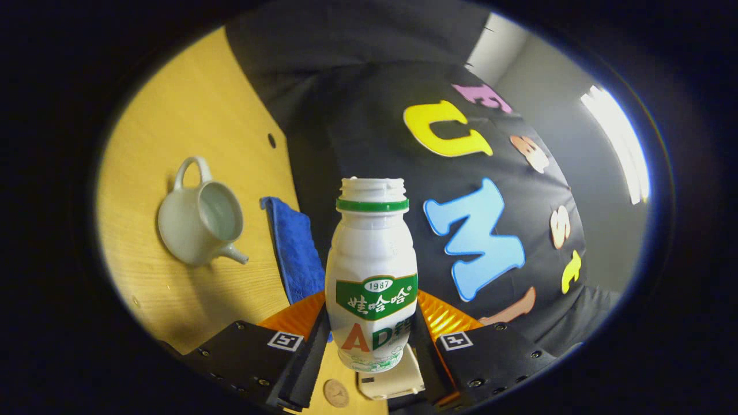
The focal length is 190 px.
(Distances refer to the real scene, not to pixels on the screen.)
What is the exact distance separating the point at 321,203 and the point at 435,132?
1.504ft

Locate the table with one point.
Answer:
(190, 115)

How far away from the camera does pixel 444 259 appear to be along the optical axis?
1.450 ft

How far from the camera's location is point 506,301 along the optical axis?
41.3 centimetres

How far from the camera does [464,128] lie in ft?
1.856

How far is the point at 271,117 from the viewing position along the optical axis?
50.5cm

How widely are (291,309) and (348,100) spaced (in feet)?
2.273

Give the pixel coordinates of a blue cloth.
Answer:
[294,253]

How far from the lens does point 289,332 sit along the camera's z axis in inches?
2.78

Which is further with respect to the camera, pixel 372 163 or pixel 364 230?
pixel 372 163

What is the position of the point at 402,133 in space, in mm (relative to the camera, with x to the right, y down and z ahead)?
(104, -289, 545)

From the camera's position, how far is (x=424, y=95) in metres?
0.599

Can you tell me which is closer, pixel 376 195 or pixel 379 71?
pixel 376 195

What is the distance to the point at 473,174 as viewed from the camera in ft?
1.651

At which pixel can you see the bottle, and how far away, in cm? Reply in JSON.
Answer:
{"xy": [372, 276], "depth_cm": 8.0}

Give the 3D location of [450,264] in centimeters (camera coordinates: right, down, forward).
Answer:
(20.9, 15.9, 43.8)

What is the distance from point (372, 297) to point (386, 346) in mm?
58

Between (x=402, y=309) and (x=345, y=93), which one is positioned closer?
(x=402, y=309)

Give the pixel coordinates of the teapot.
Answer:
(199, 222)

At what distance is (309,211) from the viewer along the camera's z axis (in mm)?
505

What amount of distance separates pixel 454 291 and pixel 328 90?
838mm
